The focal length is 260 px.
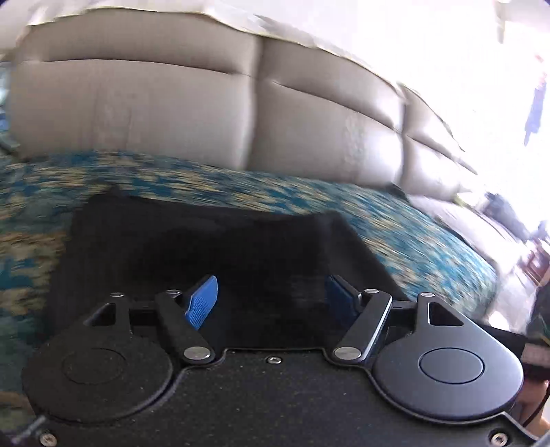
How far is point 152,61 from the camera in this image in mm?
485

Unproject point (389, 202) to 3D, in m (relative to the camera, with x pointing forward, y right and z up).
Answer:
(0.674, 0.328, 0.040)

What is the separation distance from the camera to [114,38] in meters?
0.41

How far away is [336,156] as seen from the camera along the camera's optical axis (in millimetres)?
763

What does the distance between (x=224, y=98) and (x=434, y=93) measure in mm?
1167

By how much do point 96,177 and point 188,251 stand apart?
10.13 inches

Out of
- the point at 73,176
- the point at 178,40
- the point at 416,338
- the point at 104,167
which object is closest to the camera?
the point at 416,338

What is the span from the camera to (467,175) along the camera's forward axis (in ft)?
4.58

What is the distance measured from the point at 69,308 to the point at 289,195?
15.67 inches

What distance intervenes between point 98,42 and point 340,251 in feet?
2.26

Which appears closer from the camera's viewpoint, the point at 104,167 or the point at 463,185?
the point at 104,167

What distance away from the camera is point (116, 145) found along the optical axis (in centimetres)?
46.8

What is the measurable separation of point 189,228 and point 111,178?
0.704ft

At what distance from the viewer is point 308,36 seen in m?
0.66

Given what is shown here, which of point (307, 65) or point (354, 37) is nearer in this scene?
point (307, 65)

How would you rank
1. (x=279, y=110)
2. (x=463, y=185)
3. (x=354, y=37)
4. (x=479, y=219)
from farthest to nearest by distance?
(x=463, y=185)
(x=479, y=219)
(x=354, y=37)
(x=279, y=110)

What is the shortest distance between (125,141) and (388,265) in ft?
1.86

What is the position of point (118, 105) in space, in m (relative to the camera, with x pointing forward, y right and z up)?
(0.442, -0.335, 0.241)

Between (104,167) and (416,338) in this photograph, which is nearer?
(416,338)

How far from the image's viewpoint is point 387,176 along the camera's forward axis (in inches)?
36.12

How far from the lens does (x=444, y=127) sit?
112.1 cm

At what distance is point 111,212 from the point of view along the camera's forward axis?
0.25 metres

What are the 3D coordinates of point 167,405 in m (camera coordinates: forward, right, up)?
(0.040, -0.022, -0.040)
